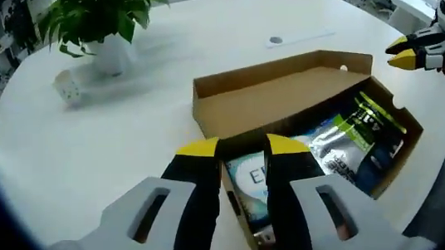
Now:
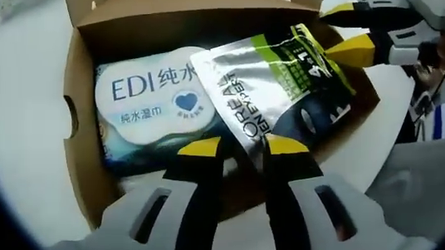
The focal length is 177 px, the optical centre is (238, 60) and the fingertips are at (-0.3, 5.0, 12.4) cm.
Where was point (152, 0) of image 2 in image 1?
[239, 95]
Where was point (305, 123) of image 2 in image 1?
[374, 164]
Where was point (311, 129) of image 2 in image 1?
[379, 166]
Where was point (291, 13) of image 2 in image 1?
[354, 88]
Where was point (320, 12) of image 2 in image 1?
[371, 77]
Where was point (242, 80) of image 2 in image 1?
[333, 150]
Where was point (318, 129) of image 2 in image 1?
[383, 165]
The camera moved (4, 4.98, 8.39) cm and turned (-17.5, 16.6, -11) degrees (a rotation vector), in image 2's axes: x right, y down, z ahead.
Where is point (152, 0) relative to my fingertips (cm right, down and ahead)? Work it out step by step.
Same point in image 1: (239, 95)
Lens distortion: too large to triangulate
Estimated depth: about 20.8 cm
Right of the camera: about -11.6 cm
Down from the camera: about -8.1 cm
Offset = (right, down, depth) - fingertips = (-11.6, -8.1, 20.8) - (-0.3, 5.0, 12.4) = (-11.3, -13.1, 8.4) cm
Between the fingers? no
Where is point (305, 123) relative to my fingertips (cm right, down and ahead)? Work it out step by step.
Same point in image 1: (374, 164)
Lens distortion: too large to triangulate
Estimated depth: about 14.2 cm
Right of the camera: about 6.0 cm
Down from the camera: about 5.6 cm
Offset = (right, down, depth) - fingertips = (6.0, 5.6, 14.2) - (-0.3, 5.0, 12.4) = (6.3, 0.6, 1.8) cm
Between the fingers? no
